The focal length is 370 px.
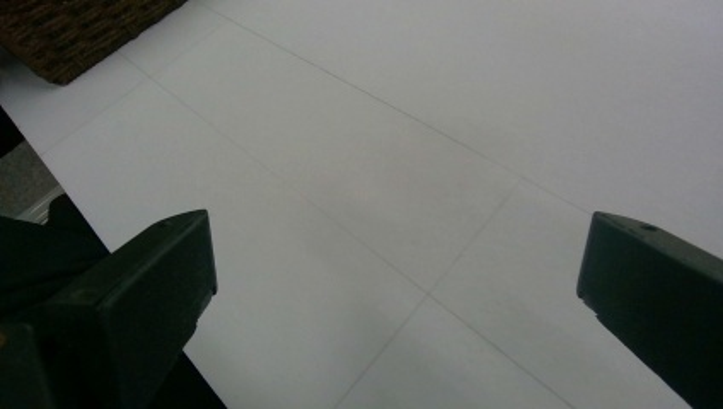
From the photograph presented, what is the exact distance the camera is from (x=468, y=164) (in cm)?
23.2

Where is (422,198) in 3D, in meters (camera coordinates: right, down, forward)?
(0.037, -0.003, 0.225)

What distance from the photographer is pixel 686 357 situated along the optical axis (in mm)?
65

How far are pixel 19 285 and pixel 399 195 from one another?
25.4 cm

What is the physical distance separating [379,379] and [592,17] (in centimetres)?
30.0

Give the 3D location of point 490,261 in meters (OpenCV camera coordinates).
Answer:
(0.070, 0.031, 0.200)

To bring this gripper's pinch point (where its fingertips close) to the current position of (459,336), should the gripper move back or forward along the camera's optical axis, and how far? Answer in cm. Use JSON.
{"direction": "forward", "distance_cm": 7.1}

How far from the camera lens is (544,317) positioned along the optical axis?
182 millimetres

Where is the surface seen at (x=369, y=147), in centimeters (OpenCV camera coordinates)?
(0.6, -3.8, 25.1)

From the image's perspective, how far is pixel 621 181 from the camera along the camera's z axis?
0.211 m

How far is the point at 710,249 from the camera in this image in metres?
0.184

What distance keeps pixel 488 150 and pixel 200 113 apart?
0.219 m

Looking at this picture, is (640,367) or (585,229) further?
(585,229)

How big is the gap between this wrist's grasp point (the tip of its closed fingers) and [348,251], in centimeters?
10.6

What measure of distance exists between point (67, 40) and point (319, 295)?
32.1cm

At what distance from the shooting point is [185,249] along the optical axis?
0.248 feet

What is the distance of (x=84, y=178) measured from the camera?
275 mm

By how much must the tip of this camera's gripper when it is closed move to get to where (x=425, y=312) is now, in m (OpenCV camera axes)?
(0.025, 0.050, 0.079)

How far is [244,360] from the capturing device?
0.193 metres

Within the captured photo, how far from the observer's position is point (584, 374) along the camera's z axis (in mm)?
167

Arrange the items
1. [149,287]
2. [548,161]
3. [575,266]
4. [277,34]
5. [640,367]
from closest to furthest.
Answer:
[149,287] → [640,367] → [575,266] → [548,161] → [277,34]

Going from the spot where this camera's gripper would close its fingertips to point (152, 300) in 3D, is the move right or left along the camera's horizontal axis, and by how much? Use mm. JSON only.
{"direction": "left", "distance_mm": 45}

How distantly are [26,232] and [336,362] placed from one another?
0.267 m

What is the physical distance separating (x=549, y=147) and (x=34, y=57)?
40.8 centimetres

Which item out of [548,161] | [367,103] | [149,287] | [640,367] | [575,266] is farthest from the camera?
[367,103]

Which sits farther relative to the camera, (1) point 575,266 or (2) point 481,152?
(2) point 481,152

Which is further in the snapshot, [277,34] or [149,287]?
[277,34]
